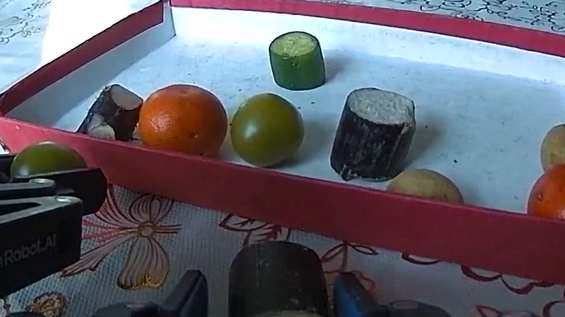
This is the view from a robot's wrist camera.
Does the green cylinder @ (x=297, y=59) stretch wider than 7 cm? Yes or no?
No

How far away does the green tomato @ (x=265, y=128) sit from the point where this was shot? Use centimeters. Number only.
23.3

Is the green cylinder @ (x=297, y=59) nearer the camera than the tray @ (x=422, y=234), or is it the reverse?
tray

